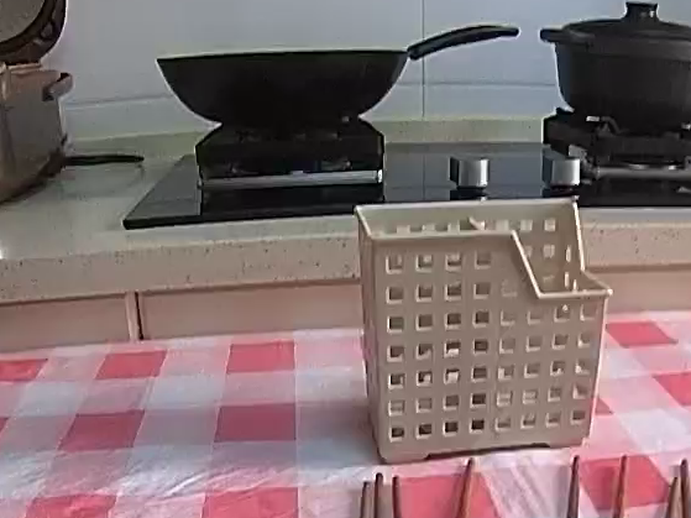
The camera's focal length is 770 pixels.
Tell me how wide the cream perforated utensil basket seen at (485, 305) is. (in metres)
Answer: 0.146 m
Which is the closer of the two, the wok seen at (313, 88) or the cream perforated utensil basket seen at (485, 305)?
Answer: The cream perforated utensil basket
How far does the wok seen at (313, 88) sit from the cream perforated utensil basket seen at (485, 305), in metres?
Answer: 0.464 m
